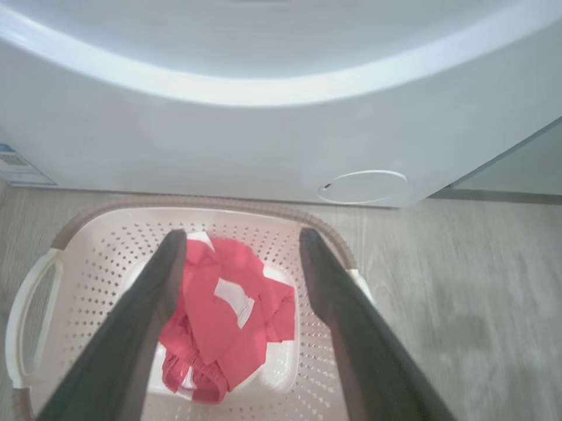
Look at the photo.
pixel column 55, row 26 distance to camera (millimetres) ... 187
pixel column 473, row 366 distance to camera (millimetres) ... 453
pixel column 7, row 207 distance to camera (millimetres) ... 407
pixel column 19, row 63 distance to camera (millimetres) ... 193
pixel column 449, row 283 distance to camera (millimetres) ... 499
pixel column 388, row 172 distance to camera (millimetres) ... 371
